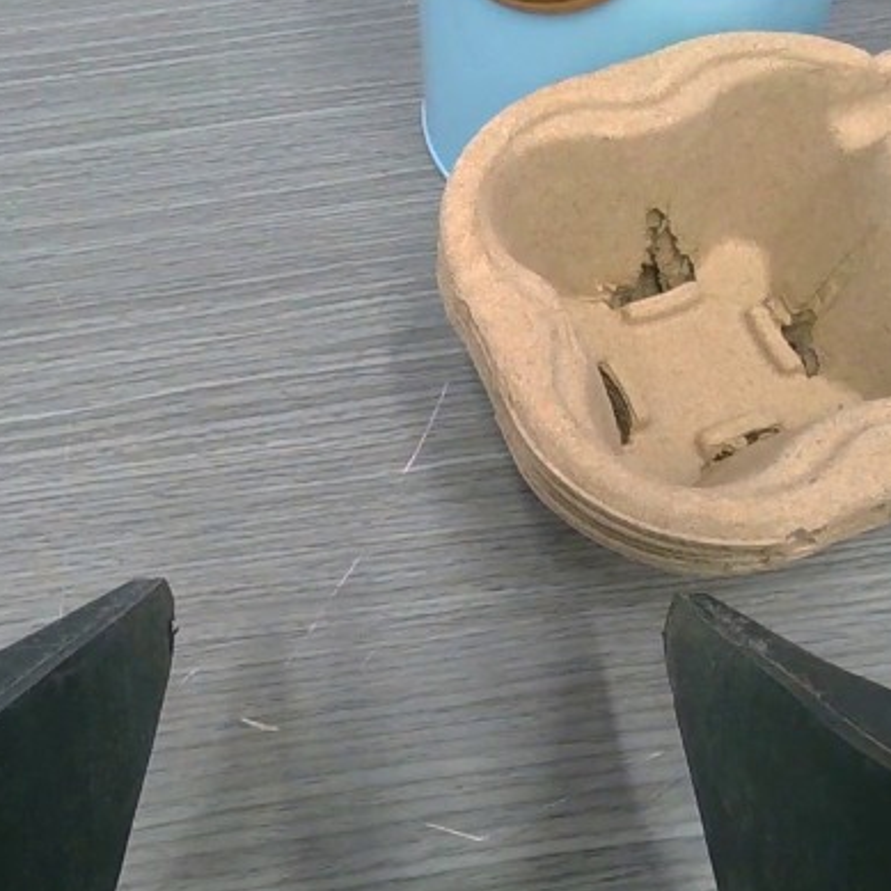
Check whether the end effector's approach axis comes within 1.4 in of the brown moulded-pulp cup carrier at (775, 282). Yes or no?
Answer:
no
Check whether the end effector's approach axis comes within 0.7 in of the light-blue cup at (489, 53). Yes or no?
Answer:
no
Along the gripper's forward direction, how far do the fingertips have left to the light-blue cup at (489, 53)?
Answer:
roughly 129 mm
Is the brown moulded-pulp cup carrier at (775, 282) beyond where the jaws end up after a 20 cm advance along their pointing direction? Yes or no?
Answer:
no
